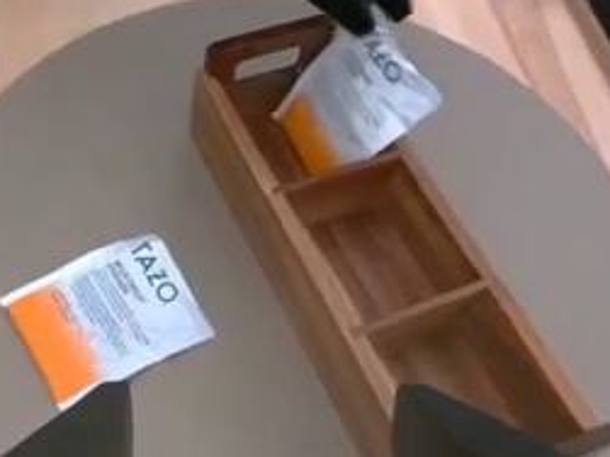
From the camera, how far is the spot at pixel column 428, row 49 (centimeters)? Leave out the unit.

50.7

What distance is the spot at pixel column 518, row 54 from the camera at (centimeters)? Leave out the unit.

51.7

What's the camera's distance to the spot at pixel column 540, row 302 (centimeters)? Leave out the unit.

41.6

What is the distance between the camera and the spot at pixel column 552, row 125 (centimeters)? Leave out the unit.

48.7

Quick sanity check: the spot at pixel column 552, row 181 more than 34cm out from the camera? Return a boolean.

True

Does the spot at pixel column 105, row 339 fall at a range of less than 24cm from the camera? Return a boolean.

False

